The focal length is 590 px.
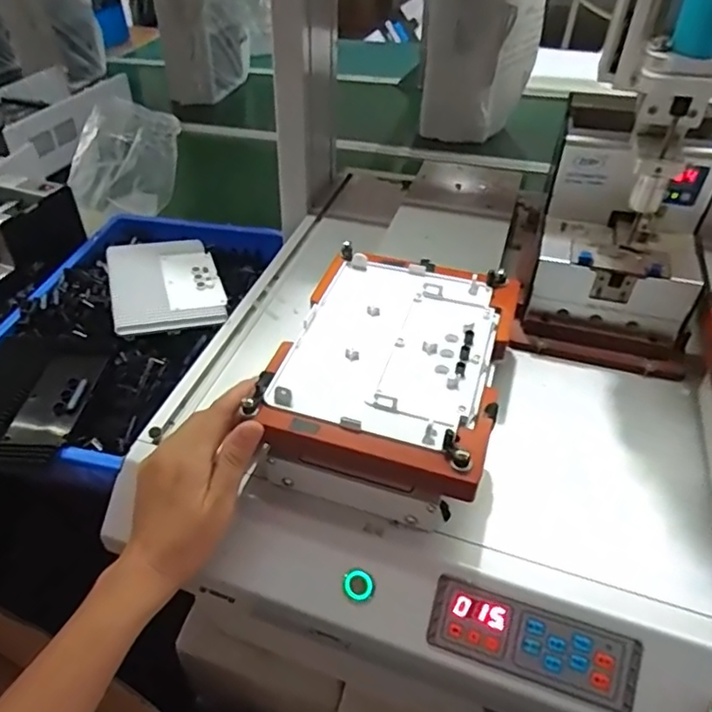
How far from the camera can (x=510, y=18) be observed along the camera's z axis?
3.654ft

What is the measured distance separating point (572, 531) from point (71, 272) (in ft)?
2.152

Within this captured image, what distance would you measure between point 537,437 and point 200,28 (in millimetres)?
1327

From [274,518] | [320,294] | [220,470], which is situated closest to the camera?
[220,470]

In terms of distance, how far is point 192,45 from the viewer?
4.509 ft

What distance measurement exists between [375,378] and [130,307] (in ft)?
1.270

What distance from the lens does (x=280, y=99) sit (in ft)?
2.047

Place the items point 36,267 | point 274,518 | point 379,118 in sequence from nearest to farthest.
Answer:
point 274,518 < point 36,267 < point 379,118

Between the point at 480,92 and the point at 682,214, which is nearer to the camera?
the point at 682,214

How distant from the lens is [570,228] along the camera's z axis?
21.40 inches

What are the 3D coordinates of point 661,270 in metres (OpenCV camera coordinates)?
(0.239, -0.068, 0.492)

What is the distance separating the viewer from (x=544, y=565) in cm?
39.7

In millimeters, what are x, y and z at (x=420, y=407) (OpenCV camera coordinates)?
(42, 34, 401)

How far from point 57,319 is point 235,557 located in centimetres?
40.6

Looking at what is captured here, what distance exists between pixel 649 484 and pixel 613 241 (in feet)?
0.677

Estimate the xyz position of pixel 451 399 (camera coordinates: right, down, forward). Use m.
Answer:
(0.063, 0.029, 0.409)

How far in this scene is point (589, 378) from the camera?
0.520 m

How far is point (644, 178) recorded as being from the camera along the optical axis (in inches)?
17.60

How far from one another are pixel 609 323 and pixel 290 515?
318mm

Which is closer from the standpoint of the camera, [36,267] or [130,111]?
[36,267]

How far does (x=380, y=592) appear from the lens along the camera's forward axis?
0.392 meters

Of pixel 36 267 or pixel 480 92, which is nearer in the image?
pixel 36 267

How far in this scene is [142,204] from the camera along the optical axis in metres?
0.929
